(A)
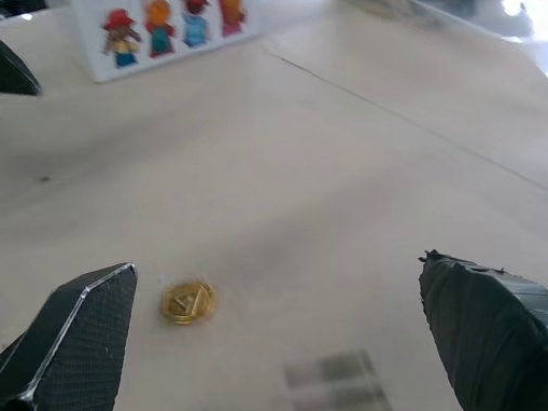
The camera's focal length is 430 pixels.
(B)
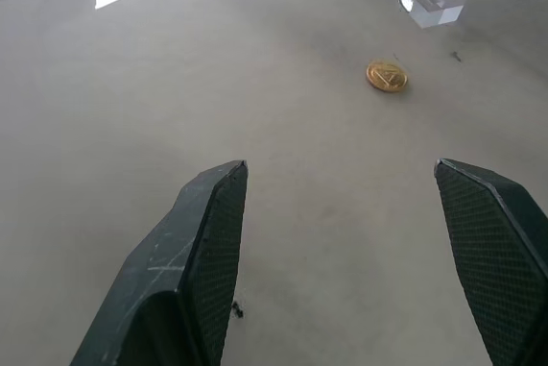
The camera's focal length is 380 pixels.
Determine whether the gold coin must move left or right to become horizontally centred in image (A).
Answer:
Right.
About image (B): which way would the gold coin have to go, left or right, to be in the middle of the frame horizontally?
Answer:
Left.
